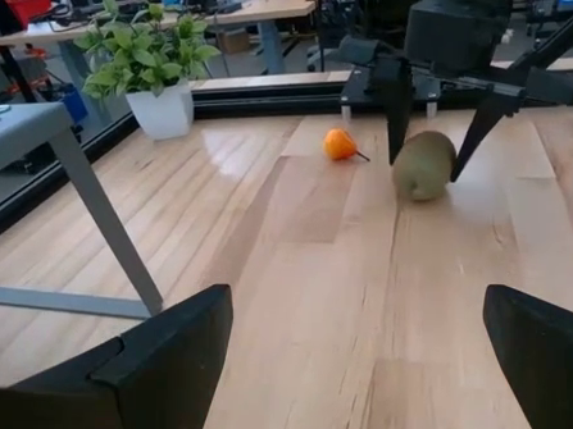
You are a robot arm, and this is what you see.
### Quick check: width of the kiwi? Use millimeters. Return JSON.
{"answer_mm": 52}

